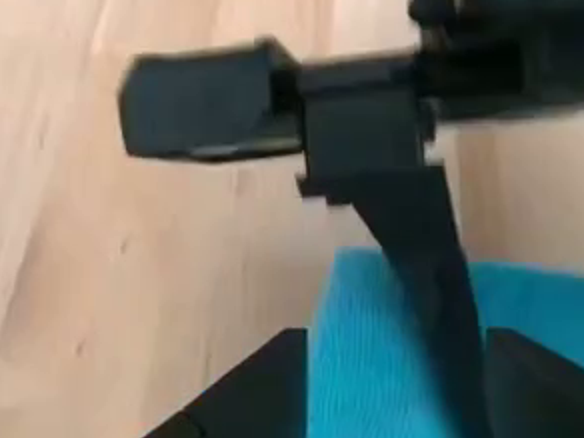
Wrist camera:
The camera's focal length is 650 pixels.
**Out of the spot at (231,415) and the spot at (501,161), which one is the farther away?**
the spot at (501,161)

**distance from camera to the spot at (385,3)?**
approximately 268 mm

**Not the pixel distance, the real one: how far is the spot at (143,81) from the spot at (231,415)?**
approximately 84 mm

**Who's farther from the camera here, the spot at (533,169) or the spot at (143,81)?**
the spot at (533,169)

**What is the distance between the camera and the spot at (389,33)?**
approximately 259 mm

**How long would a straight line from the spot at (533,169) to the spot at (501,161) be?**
approximately 11 mm

